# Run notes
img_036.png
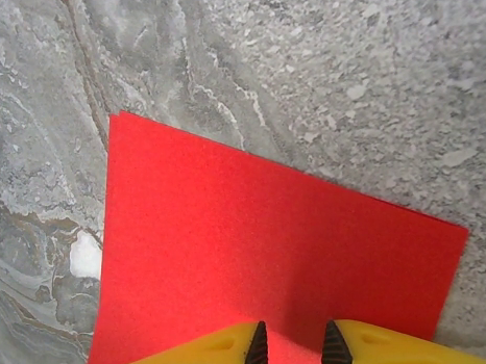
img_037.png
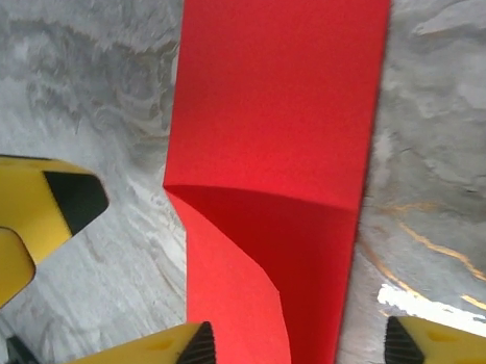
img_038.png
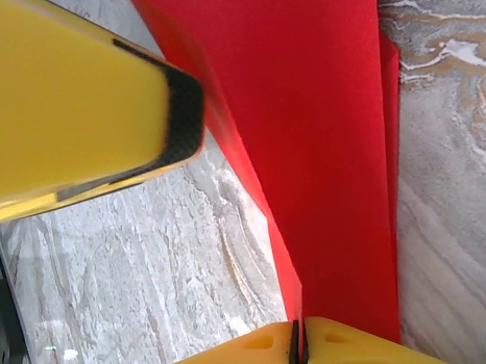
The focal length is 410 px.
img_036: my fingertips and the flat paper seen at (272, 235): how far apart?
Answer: Approx. 2.4 cm
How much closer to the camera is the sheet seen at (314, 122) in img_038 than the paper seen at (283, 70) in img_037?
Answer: 4.7 cm
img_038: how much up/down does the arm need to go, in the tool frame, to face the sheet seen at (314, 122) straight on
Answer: 4.5 cm up
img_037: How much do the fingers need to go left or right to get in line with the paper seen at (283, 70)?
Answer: 0.5 cm left
